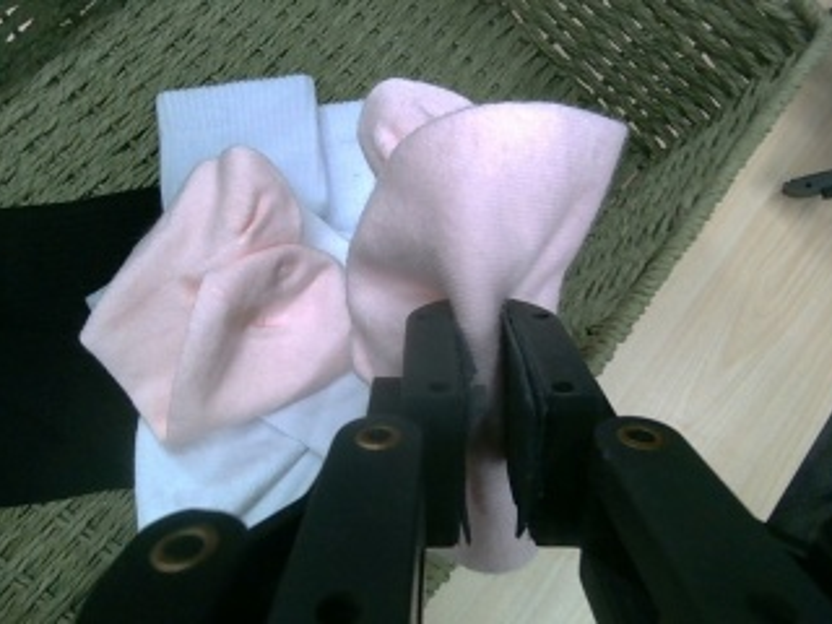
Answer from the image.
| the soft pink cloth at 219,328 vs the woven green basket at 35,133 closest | The soft pink cloth |
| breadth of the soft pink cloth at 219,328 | 83 millimeters |
